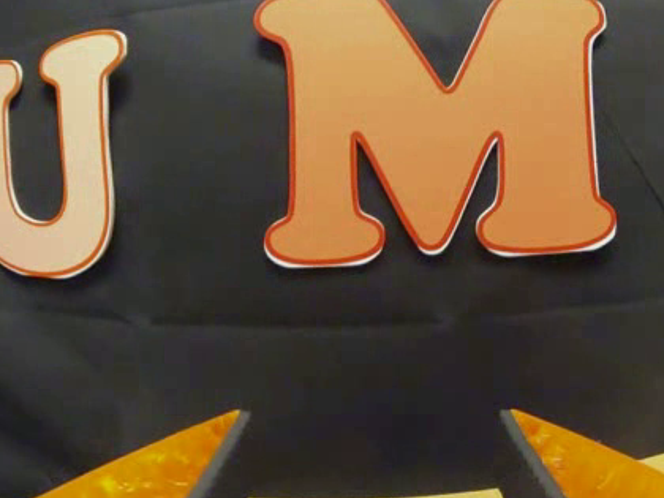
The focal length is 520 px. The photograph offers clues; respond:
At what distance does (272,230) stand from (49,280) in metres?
0.33

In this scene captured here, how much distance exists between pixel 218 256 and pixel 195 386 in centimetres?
20.2

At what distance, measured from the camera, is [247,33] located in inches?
20.84

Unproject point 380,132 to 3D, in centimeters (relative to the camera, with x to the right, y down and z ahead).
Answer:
(5.0, -14.0, 51.9)

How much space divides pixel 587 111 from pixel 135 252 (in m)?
0.56

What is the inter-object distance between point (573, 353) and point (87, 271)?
625 millimetres

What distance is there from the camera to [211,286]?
22.94 inches

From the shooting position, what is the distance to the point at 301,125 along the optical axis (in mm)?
530

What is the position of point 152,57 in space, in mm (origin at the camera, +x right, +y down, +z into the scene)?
(-221, -256, 542)

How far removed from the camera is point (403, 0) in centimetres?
50.0

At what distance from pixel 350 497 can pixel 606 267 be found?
49.7cm

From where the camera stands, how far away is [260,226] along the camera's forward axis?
1.847 feet

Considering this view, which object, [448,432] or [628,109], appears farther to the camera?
[448,432]

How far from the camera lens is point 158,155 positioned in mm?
559

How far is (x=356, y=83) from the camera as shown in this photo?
51.3 centimetres

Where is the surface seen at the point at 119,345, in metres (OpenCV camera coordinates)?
(-0.279, 0.146, 0.612)

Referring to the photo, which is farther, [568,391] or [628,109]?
[568,391]

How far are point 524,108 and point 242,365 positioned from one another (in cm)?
47.3

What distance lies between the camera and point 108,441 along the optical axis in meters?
0.66

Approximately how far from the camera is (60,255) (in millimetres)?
590

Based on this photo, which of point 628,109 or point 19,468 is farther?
point 19,468
